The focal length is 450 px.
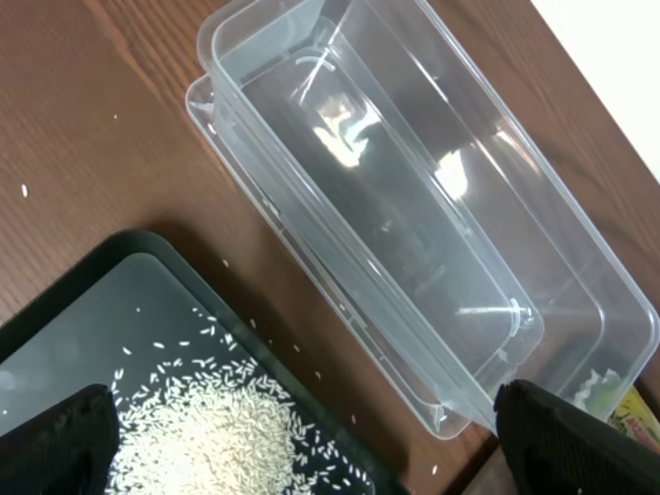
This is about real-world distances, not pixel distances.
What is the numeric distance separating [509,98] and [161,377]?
37.8cm

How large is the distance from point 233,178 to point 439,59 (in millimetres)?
159

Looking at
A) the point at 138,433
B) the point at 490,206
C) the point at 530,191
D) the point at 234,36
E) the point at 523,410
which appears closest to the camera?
the point at 523,410

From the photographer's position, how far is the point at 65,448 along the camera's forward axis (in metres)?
0.08

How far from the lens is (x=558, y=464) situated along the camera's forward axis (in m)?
0.07

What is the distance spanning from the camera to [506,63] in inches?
16.67

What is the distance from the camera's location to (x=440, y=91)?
30.1 cm

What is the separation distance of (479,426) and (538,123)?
27.8cm

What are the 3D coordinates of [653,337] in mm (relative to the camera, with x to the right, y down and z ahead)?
(204, 57, 291)

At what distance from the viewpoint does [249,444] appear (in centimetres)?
30.0

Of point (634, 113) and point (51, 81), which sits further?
point (634, 113)

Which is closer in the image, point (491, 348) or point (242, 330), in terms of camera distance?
point (242, 330)

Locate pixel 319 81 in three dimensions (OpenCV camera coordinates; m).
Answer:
(-0.009, -0.129, 0.349)

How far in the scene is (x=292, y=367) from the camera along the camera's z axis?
31.8cm

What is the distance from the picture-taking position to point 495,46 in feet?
1.38

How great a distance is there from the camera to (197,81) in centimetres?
31.8

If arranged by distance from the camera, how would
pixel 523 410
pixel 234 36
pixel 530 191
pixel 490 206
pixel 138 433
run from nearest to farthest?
pixel 523 410 < pixel 234 36 < pixel 138 433 < pixel 530 191 < pixel 490 206

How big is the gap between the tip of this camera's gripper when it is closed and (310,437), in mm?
242

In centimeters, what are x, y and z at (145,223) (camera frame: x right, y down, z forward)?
(-12.6, -1.6, 29.6)

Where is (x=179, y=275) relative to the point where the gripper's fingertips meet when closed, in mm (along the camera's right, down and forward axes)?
(-94, -15, 197)

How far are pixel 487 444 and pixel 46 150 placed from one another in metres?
0.39

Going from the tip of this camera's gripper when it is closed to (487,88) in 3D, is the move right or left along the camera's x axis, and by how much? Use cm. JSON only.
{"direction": "right", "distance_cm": 10.0}

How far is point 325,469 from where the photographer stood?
1.038 feet

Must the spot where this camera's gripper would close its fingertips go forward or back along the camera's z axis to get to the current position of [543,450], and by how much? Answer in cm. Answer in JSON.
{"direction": "back", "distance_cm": 1.9}

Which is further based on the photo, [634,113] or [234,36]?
[634,113]

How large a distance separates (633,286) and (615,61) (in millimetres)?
252

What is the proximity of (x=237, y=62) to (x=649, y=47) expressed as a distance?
0.36 metres
